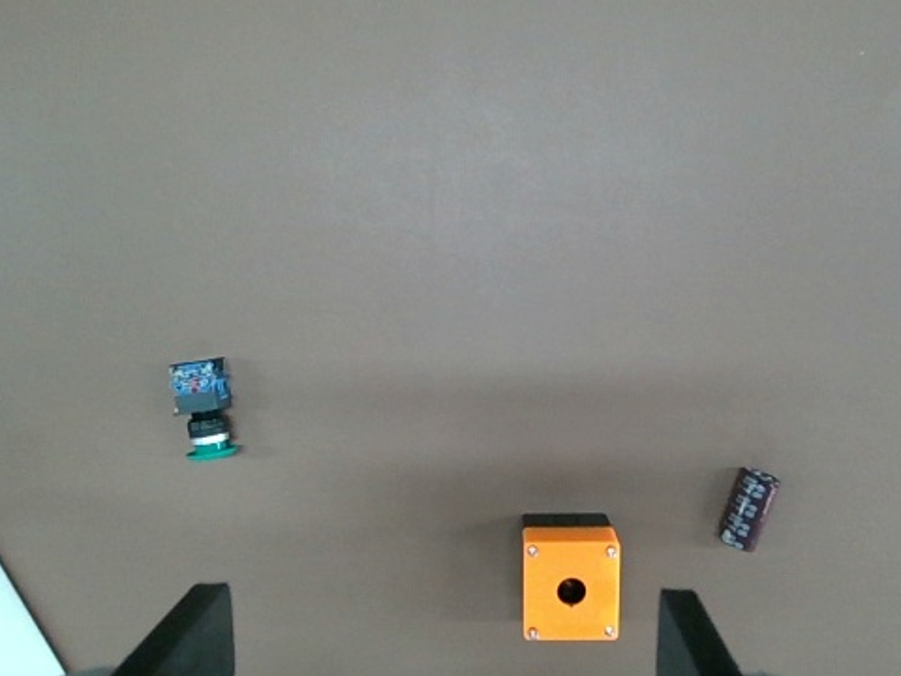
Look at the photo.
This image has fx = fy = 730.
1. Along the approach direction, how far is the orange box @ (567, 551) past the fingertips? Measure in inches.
Roughly 14.4 in
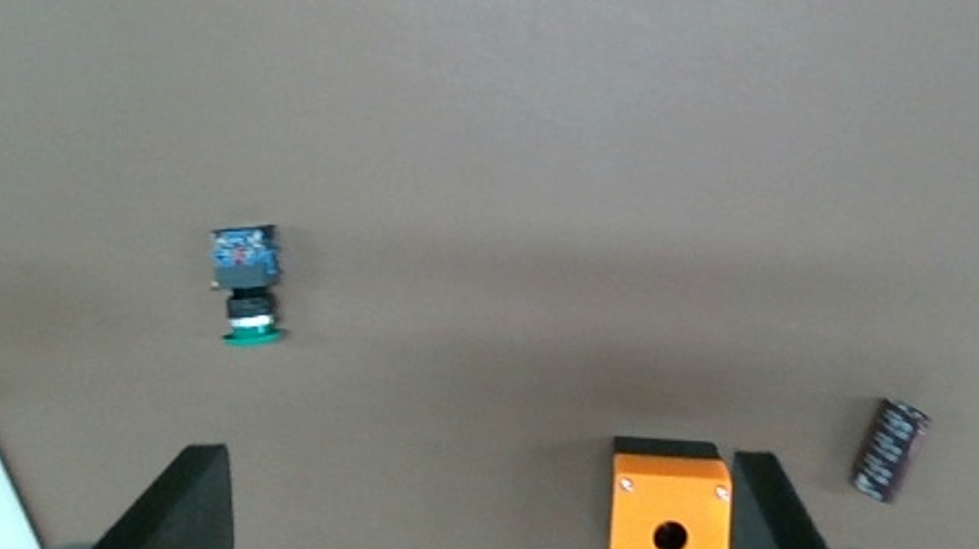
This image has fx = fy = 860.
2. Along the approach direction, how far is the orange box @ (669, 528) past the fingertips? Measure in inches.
Roughly 14.0 in
